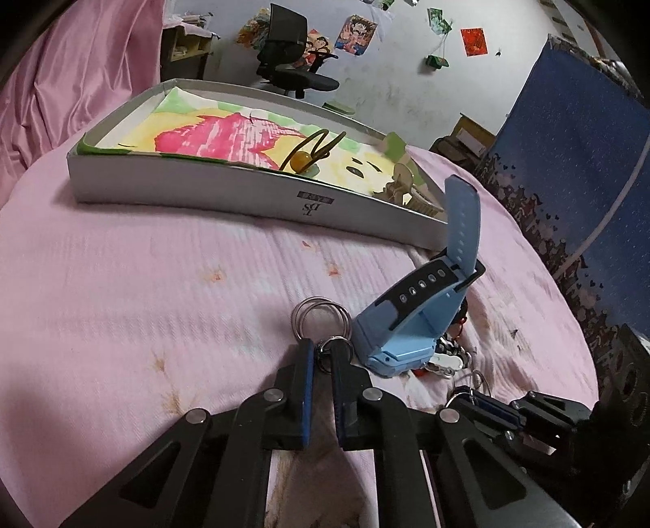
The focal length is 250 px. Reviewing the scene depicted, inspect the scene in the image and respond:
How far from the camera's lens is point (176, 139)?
17.1 cm

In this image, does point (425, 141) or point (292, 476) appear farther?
point (425, 141)

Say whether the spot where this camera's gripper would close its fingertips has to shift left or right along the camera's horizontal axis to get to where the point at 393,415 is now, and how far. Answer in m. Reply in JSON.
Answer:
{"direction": "right", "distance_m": 0.022}

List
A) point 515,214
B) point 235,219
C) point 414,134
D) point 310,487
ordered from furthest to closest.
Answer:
point 414,134 → point 515,214 → point 235,219 → point 310,487

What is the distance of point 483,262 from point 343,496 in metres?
0.291

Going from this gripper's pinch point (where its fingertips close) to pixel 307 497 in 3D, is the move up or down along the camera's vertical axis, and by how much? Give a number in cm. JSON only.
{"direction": "down", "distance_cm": 3.9}

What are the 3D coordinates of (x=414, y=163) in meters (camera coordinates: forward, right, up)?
(0.311, 0.133, 0.171)

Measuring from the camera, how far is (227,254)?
0.125 meters

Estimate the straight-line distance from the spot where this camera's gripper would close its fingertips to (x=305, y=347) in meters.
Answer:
0.028

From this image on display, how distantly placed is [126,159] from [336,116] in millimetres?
326

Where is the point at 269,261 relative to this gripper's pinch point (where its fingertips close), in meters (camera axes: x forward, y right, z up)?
(0.004, -0.028, 0.047)

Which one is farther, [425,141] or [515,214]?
[425,141]

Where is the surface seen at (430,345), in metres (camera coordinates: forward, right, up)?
(0.133, 0.063, -0.036)

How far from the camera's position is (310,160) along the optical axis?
181mm

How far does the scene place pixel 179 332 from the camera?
8.7 cm

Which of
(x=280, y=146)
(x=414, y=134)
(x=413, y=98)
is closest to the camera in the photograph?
(x=280, y=146)

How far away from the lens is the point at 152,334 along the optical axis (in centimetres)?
8.1

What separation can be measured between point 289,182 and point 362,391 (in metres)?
0.114

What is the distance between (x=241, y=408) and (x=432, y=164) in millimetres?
576

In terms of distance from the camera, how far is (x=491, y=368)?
14.5 cm

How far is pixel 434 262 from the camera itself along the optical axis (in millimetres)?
117

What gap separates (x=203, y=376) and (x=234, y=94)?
35.1cm

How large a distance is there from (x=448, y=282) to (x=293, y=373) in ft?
0.265

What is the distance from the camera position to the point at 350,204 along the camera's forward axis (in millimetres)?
158

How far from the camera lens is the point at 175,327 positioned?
0.088 meters

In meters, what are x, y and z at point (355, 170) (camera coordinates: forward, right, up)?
(0.262, 0.038, 0.128)

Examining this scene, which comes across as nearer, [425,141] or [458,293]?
[458,293]
